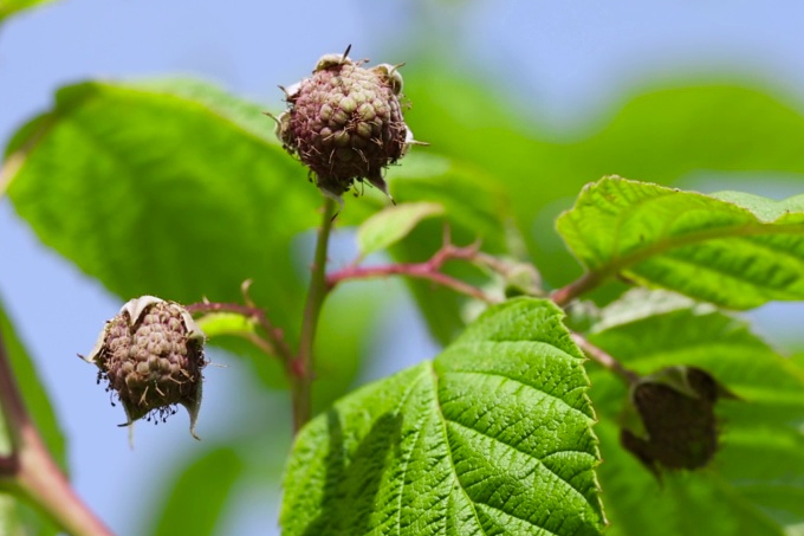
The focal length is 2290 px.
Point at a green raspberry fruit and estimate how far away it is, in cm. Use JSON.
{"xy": [151, 360], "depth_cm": 26.0}
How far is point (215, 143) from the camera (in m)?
0.359
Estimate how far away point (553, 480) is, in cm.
25.9
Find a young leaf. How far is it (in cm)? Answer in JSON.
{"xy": [473, 527], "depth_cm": 26.2}
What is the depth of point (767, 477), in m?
0.330
